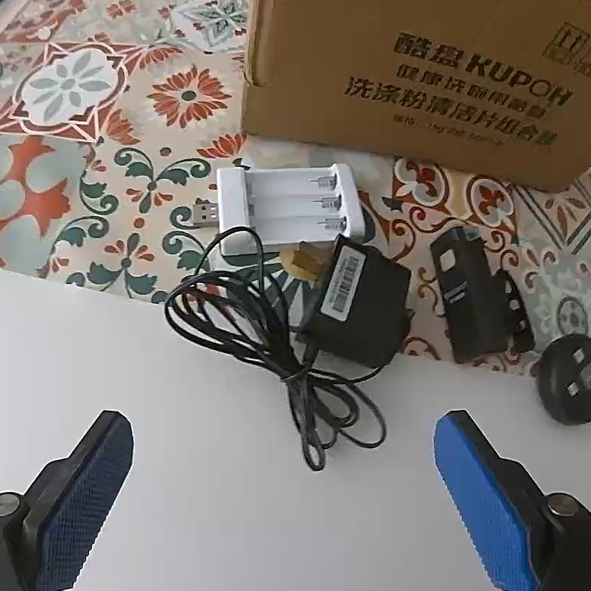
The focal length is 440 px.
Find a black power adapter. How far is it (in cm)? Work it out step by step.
Location: (360, 305)
Edge pixels: (342, 359), (381, 252)
Size in the image = √((381 - 342)² + (359 - 252)²) = 114 px
Real size ≈ 5.4 cm
Distance from the camera = focal length × real size / size in the image = 440 × 5.4 / 114 = 20.8 cm
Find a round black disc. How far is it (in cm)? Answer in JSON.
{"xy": [574, 376], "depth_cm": 20.2}
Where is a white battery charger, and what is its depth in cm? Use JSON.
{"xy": [289, 207], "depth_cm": 23.2}
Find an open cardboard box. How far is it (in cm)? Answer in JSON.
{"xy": [445, 55], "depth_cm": 17.7}
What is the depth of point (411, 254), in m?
0.242
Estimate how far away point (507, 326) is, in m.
0.225
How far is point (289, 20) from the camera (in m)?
0.167
